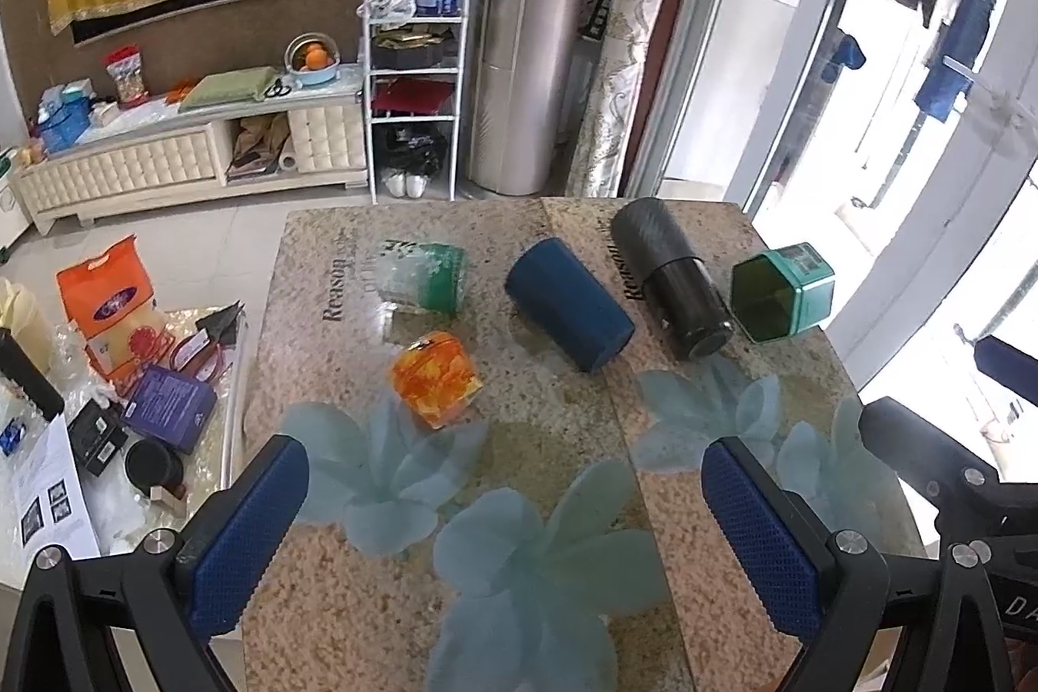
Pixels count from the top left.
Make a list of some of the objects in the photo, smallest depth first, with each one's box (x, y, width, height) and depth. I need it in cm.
1. orange crumpled packet: [391, 331, 93, 98], 36.5 cm
2. green clear plastic cup: [375, 240, 91, 77], 44.1 cm
3. blue cylindrical cup: [505, 238, 129, 136], 44.4 cm
4. green hexagonal container: [729, 243, 106, 100], 45.1 cm
5. black tumbler: [610, 198, 123, 163], 46.4 cm
6. black tumbler: [125, 437, 59, 60], 55.5 cm
7. purple box: [124, 364, 93, 89], 62.4 cm
8. white tv cabinet: [14, 65, 354, 170], 146.6 cm

